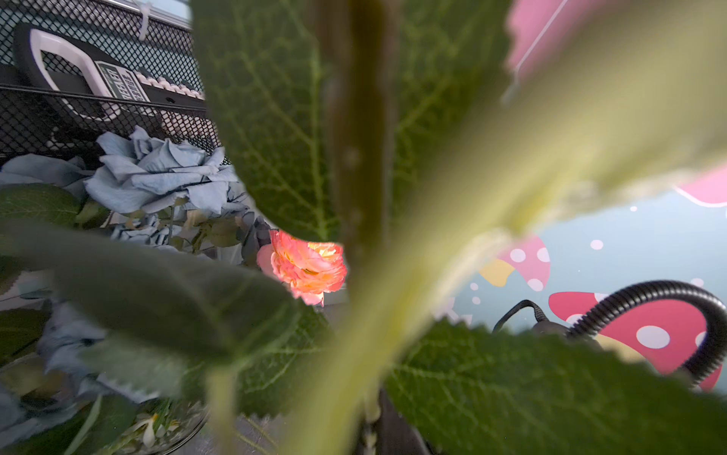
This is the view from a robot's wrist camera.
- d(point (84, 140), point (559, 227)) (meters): 0.749
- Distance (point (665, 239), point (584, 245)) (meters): 0.117
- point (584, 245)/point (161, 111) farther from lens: point (584, 245)
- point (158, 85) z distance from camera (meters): 0.311
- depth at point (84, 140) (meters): 0.223
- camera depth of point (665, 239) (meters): 0.473
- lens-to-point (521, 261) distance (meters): 0.608
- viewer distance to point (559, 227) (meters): 0.552
